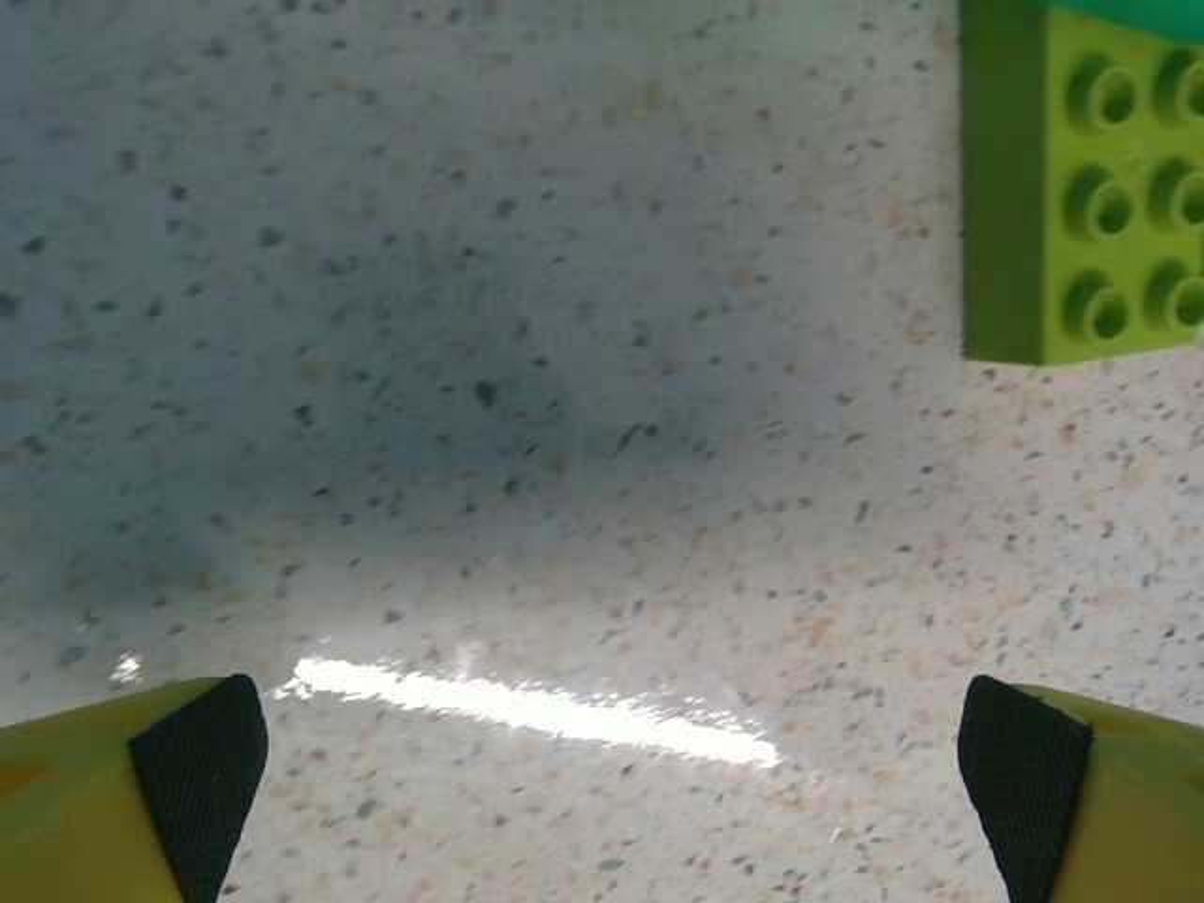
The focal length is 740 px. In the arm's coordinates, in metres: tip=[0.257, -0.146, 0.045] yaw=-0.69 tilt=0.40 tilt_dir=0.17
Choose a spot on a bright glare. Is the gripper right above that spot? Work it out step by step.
Bright glare: at (557, 713)
Where the gripper would land: (558, 615)
Gap right in the picture: about 0.000 m
Gap up in the picture: about -0.018 m
Picture right, in the arm's axes = (cos(yaw), sin(yaw)) = (cos(-0.69), sin(-0.69)) = (0.771, -0.637)
Picture up, in the arm's axes = (-sin(yaw), cos(yaw)) = (0.637, 0.771)
Move = gap right * picture right + gap up * picture up = 0.000 * (0.771, -0.637) + (-0.018) * (0.637, 0.771) = (-0.011, -0.014) m
Goal = tip + move = (0.257, -0.146) + (-0.011, -0.014) = (0.246, -0.160) m
Length of the move = sqrt((-0.011)^2 + (-0.014)^2) = 0.018 m
Lined up (within 0.02 m)? 0.018 < 0.02, so yes
